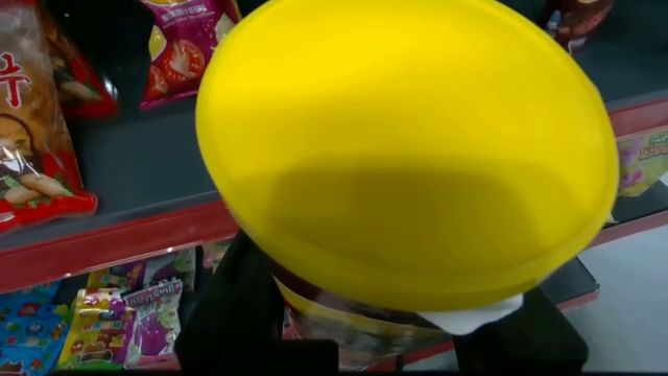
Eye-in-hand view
Given 0.5 m, is point [76, 138] nearer the camera than that? Yes or no?
yes

between point [92, 252] and point [76, 143] which is further from camera
point [76, 143]

Tell me the distance from the camera to point [197, 238]. Give it in m. Roughly is fine.
0.32 m

What depth would a depth sensor at the camera report for point [65, 127] (m)? Roughly is fine.
0.34 m

Distance of point [634, 86] from the lens (m)? Roughly is fine.
0.40 m

